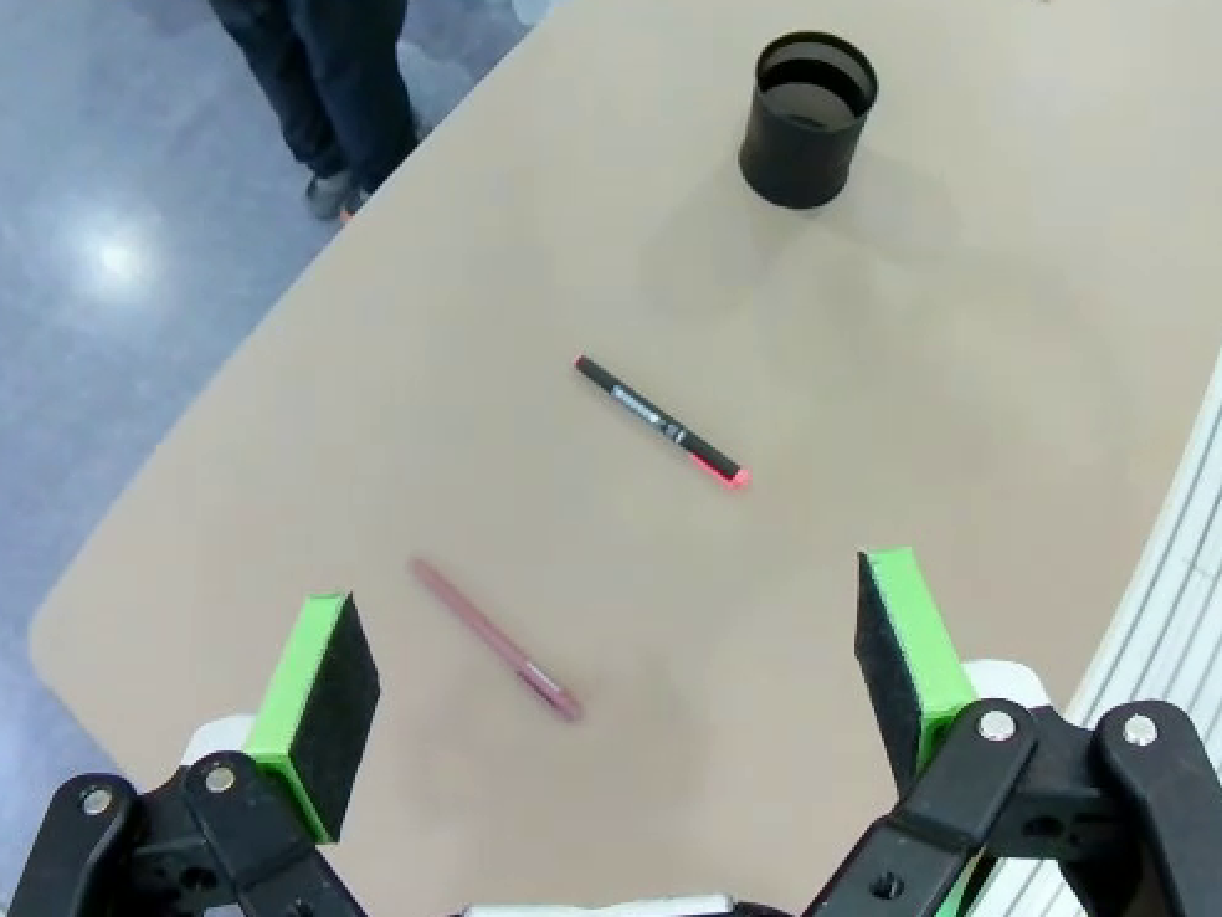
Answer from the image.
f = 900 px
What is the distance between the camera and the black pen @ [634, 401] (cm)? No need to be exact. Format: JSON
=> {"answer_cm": 58}
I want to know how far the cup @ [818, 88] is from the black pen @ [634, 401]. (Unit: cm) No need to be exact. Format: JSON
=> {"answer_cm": 26}
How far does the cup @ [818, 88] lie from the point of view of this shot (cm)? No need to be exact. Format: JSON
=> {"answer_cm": 61}
